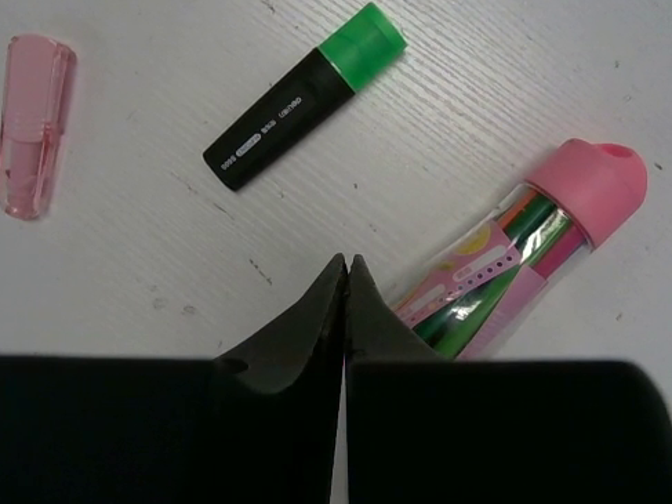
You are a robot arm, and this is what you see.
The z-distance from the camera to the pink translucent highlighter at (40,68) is 25 centimeters.
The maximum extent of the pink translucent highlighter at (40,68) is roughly 9 centimeters.
